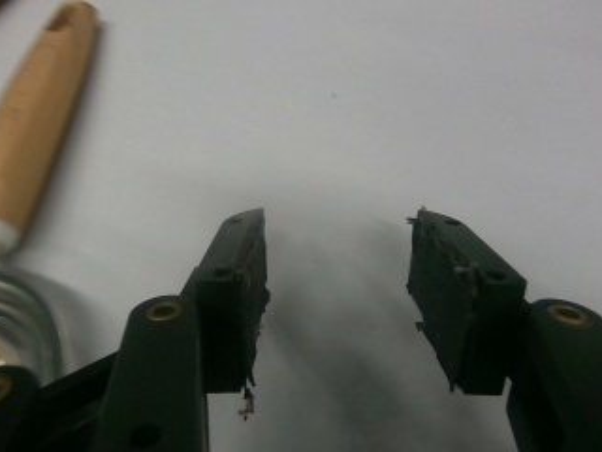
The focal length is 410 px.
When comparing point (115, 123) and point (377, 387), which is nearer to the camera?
point (377, 387)

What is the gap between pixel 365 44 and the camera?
175 mm

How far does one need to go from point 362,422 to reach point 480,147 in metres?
0.100

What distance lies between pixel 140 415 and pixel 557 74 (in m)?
0.188

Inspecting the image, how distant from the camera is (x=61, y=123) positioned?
0.141m

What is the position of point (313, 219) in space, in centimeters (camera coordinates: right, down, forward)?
(0.4, -0.2, 13.0)

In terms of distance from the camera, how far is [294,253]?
4.86 inches

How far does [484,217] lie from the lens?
129 mm

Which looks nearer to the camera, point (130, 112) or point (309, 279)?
point (309, 279)

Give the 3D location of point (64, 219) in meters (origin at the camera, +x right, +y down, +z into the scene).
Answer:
(-0.076, -0.002, 0.131)

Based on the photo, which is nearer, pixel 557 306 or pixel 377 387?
pixel 557 306

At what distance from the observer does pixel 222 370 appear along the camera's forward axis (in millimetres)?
74

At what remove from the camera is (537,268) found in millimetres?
120

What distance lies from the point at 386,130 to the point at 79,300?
11.5 centimetres

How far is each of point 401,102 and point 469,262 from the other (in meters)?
0.099

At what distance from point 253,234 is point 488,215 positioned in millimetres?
82

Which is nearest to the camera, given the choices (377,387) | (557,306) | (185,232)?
(557,306)

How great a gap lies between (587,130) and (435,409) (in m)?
0.116

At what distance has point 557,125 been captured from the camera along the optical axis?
14.9cm

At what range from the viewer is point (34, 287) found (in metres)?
0.118

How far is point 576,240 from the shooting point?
124 mm

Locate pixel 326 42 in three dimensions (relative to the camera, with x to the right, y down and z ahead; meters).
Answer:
(0.011, -0.079, 0.177)

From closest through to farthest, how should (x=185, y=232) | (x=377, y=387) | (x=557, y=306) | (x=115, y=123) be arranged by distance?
(x=557, y=306) < (x=377, y=387) < (x=185, y=232) < (x=115, y=123)
